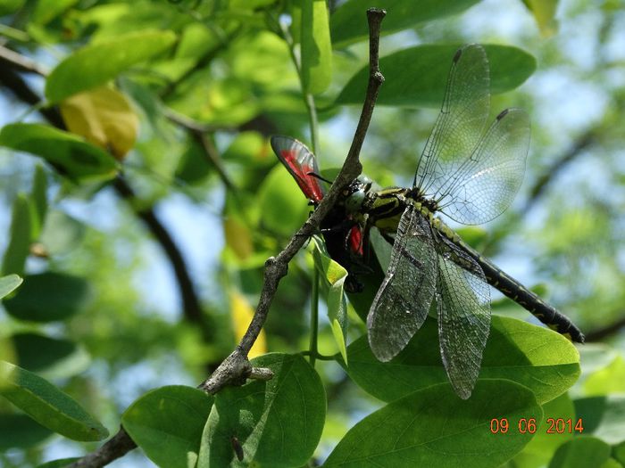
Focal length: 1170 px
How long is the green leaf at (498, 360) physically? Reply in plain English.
At its longest, the green leaf at (498, 360) measures roughly 0.042 metres.

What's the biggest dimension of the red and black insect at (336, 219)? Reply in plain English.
Tip to tip, the red and black insect at (336, 219) measures about 0.034 metres.

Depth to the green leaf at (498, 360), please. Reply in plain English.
From the viewpoint of this photo, the green leaf at (498, 360) is 0.211 metres away.

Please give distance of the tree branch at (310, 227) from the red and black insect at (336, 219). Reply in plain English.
A string stretched from the tree branch at (310, 227) to the red and black insect at (336, 219) would measure 0.024 metres.

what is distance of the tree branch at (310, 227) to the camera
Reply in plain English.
Judging by eye, the tree branch at (310, 227) is 0.204 metres from the camera.

